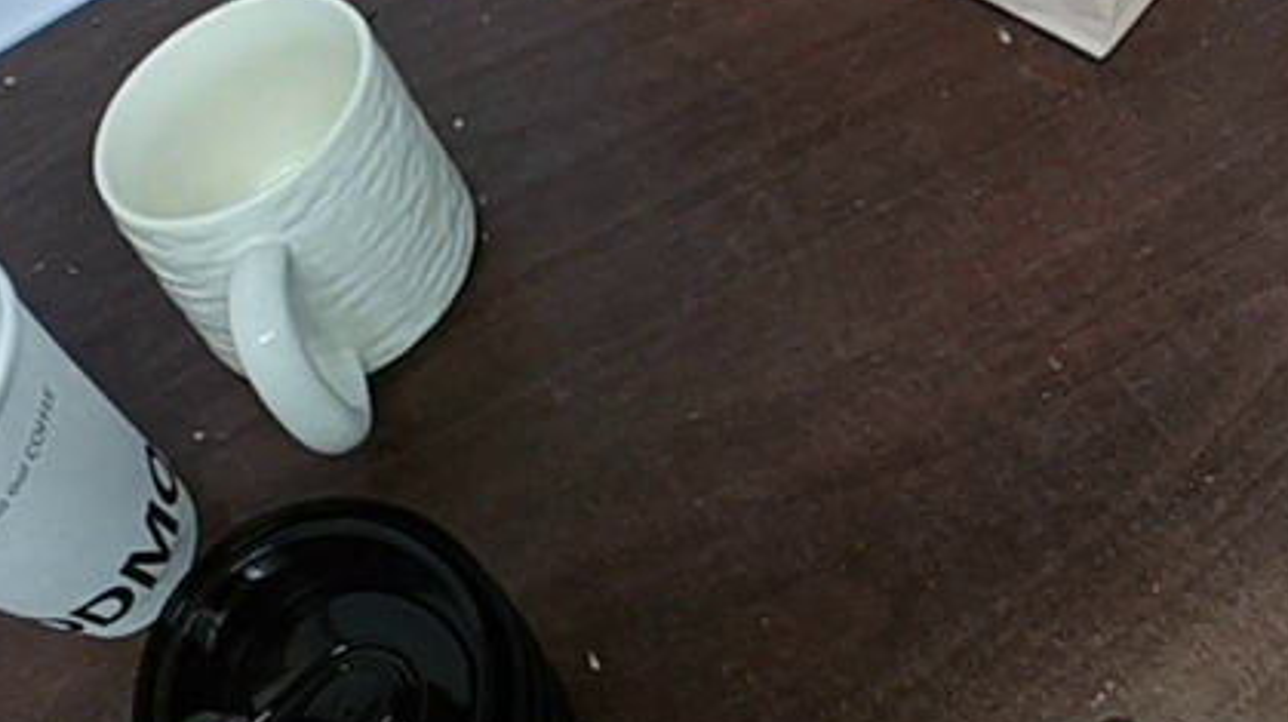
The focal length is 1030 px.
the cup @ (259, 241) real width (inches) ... 3.5
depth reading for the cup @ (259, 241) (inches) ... 10.1
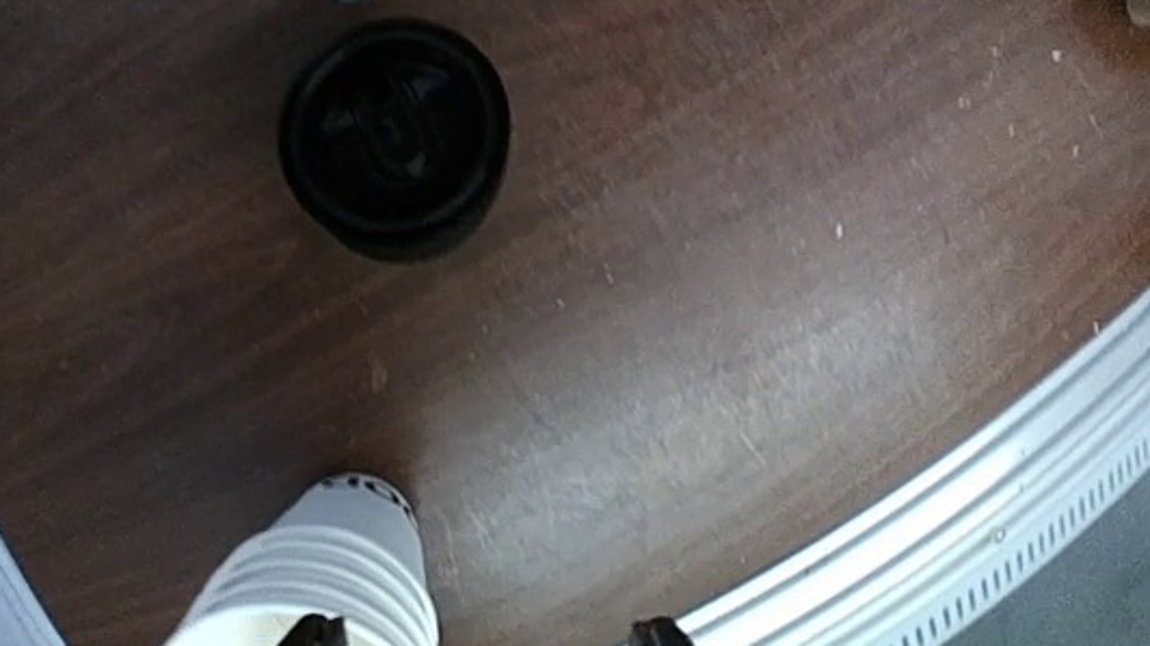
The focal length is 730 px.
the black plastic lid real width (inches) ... 3.5
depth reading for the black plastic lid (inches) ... 11.1
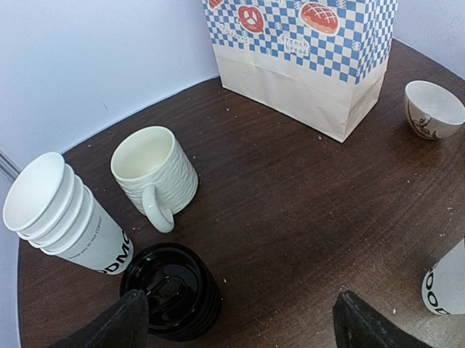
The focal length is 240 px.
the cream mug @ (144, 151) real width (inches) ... 3.5
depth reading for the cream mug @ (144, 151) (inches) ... 12.7
